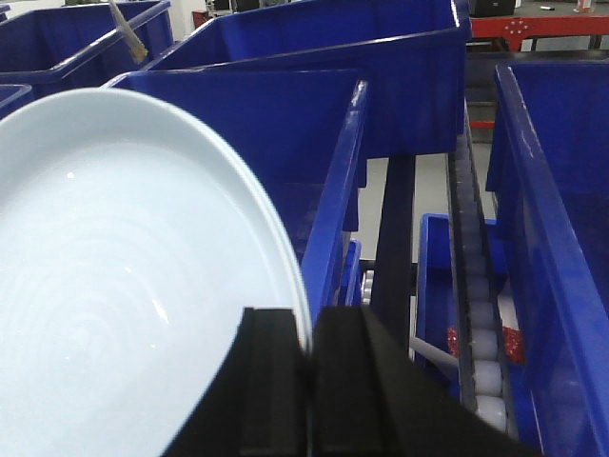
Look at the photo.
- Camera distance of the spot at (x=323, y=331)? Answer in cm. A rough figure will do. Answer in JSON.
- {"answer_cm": 11}
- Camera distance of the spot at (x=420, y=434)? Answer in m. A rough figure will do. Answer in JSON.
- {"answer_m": 0.07}
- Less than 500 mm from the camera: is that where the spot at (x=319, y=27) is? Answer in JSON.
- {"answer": false}
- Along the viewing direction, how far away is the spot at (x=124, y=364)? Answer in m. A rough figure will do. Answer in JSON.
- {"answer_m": 0.16}
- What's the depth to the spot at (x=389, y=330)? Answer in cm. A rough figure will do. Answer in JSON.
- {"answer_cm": 44}
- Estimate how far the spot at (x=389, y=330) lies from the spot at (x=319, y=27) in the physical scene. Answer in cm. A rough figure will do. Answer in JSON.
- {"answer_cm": 68}
